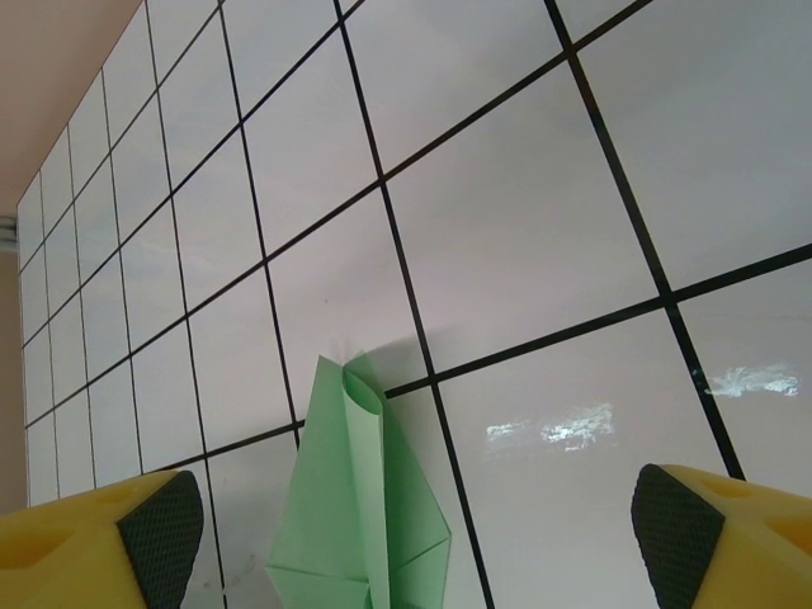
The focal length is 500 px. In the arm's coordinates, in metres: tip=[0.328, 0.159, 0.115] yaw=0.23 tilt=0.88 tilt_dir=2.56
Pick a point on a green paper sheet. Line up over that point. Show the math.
Green paper sheet: at (362, 542)
Where the gripper would land: (609, 435)
Offset right in the image ≈ -0.110 m
Offset up in the image ≈ -0.053 m
Image right, in the arm's axes = (cos(yaw), sin(yaw)) = (cos(0.23), sin(0.23)) = (0.974, 0.228)
Image up, in the arm's axes = (-sin(yaw), cos(yaw)) = (-0.228, 0.974)
Move = offset right * image right + offset up * image up = -0.110 * (0.974, 0.228) + (-0.053) * (-0.228, 0.974) = (-0.095, -0.077) m
New position = tip + move = (0.328, 0.159) + (-0.095, -0.077) = (0.233, 0.082) m
Distance to move = sqrt((-0.095)^2 + (-0.077)^2) = 0.122 m
Lined up to begin with (within 0.02 m)? 0.122 >= 0.02, so no
